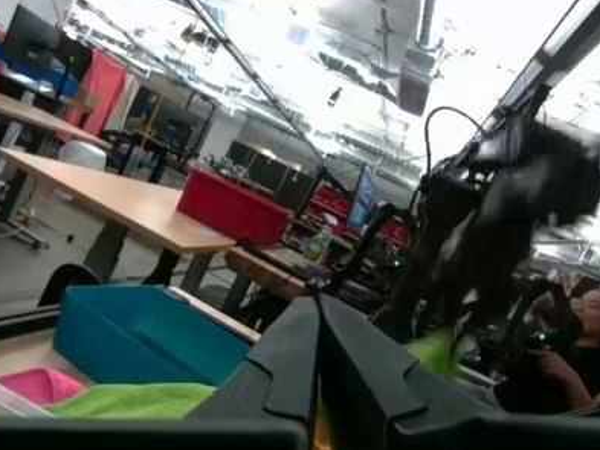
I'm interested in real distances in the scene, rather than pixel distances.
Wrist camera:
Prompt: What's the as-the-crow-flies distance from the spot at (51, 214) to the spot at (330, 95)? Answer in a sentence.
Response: A straight line from the spot at (51, 214) to the spot at (330, 95) would be 3.01 metres long.

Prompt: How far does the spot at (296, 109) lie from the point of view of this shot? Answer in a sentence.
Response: The spot at (296, 109) is at a depth of 5.30 metres.

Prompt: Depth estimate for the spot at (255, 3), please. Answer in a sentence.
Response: The distance between the lens and the spot at (255, 3) is 5.23 metres.

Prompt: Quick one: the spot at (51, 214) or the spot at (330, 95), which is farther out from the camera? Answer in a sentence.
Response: Of the two, the spot at (330, 95) and the spot at (51, 214), the farther is the spot at (330, 95).

